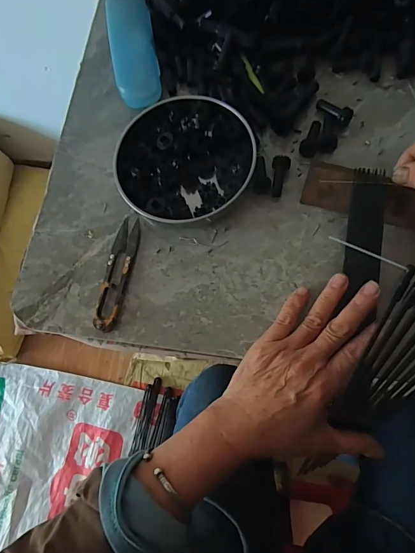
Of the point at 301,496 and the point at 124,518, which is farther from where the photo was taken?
the point at 301,496

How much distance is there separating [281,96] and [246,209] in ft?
0.425

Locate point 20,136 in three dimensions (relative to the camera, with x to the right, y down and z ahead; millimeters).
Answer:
(-600, -446, 1206)

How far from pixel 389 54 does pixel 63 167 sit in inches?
14.68

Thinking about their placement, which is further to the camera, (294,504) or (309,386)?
(294,504)

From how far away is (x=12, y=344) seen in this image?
3.729 feet

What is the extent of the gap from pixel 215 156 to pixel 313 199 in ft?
0.361

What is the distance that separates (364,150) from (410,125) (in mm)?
52

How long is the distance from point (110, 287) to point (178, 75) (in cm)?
25.3

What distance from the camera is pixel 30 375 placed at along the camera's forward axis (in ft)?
3.753

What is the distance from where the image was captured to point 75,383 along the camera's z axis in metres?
1.117

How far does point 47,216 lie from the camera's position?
0.395 meters

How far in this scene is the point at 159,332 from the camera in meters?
0.337

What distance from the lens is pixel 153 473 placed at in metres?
0.264

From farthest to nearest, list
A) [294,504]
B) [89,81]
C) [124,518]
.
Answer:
[294,504]
[89,81]
[124,518]

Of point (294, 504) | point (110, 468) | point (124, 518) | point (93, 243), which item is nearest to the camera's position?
point (124, 518)

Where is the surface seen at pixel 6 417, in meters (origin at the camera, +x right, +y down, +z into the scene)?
(-0.643, 0.452, 1.127)

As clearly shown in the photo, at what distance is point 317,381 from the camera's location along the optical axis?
0.271 m

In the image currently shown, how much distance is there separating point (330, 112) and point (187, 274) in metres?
0.222

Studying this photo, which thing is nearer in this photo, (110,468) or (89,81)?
(110,468)

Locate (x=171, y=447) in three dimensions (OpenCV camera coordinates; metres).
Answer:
(-0.029, 0.138, 0.277)

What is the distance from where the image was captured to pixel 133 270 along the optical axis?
35.9 cm

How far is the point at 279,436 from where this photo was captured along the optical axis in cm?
26.7
